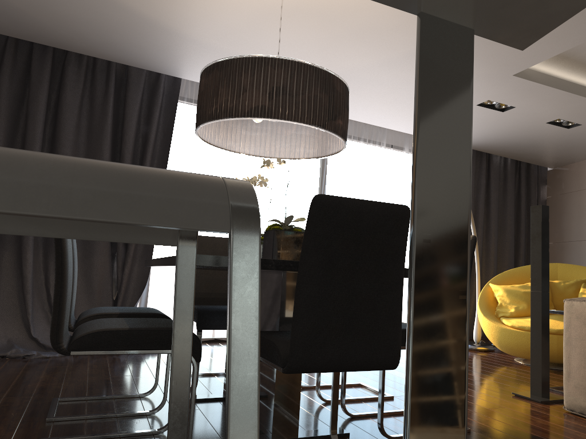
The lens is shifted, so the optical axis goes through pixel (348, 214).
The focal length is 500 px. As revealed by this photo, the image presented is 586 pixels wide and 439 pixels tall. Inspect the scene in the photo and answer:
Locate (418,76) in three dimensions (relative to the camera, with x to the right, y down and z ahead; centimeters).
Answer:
(7, -13, 48)

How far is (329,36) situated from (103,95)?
2256 millimetres

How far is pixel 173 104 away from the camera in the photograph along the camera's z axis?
194 inches

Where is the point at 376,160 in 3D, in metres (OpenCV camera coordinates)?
(0.36, -0.68, 6.42)

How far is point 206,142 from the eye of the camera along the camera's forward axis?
9.14ft

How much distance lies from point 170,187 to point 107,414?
235 centimetres

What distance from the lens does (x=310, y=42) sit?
3867 millimetres

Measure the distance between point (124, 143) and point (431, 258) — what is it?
4735 mm

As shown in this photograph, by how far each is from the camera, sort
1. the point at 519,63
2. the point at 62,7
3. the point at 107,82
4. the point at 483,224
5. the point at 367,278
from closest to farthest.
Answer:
1. the point at 367,278
2. the point at 62,7
3. the point at 519,63
4. the point at 107,82
5. the point at 483,224

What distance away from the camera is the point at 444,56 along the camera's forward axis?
1.63 feet

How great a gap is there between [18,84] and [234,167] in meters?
2.04

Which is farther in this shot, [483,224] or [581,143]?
[483,224]

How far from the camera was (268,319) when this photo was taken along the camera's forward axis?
2317 mm

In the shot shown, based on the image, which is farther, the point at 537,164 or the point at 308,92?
the point at 537,164

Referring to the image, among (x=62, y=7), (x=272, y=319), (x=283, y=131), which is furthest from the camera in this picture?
(x=62, y=7)

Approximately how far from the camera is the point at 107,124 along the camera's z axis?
14.9 ft

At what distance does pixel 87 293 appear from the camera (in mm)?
4432

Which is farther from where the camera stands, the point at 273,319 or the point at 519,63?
the point at 519,63

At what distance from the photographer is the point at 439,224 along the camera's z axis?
0.47 m

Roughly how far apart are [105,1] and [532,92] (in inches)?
141

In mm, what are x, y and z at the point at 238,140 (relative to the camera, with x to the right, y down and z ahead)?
(-594, -400, 2736)

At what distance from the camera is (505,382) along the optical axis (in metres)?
3.79

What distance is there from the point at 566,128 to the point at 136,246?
4.68 metres
